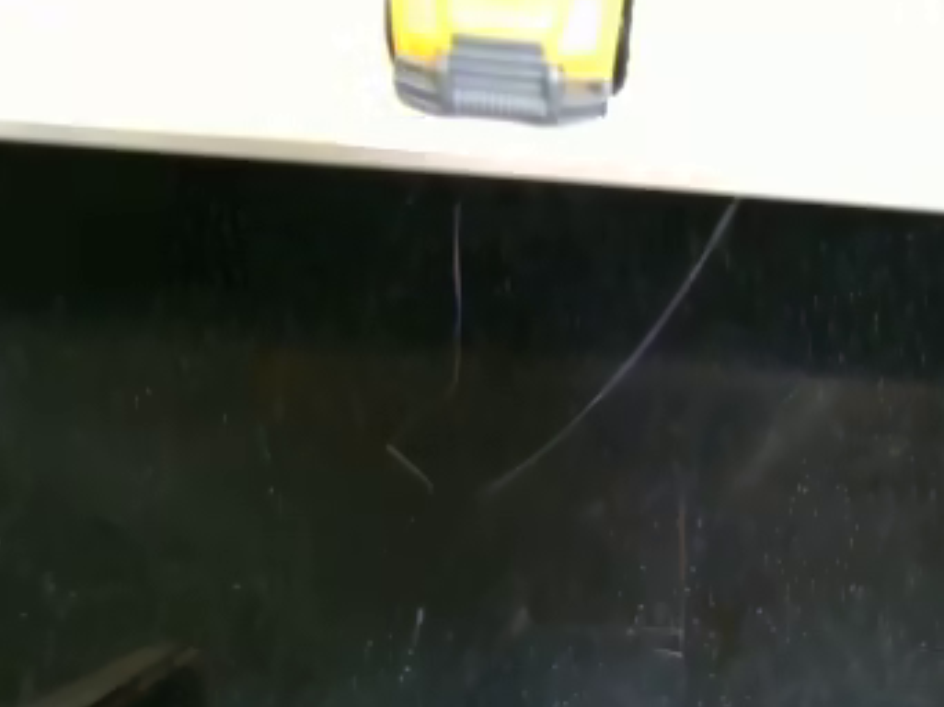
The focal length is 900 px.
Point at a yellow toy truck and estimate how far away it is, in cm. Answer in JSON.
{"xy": [506, 6], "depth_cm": 20.7}
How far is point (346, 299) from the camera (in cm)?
33.2
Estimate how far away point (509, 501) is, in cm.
31.5
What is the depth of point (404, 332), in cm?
33.0
